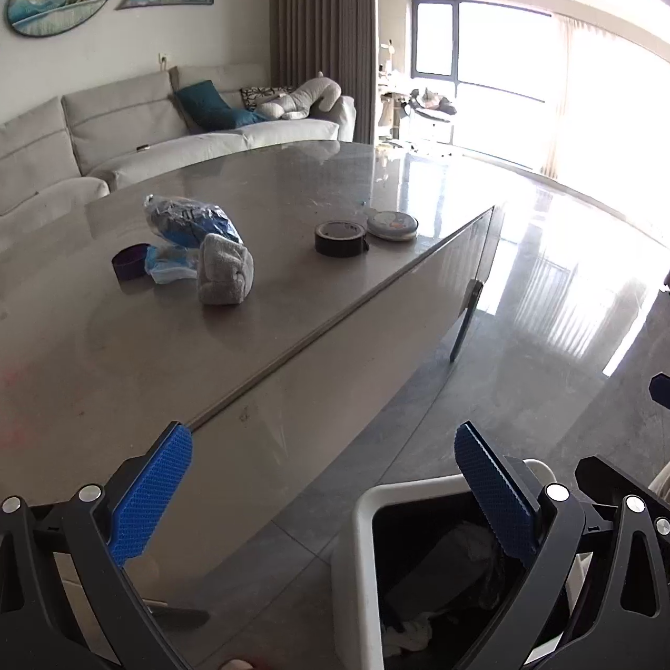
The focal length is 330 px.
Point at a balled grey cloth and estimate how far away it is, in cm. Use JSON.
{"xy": [227, 266], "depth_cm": 20.3}
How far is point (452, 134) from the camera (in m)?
3.222
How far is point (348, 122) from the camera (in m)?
1.854
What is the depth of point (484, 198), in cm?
46.7
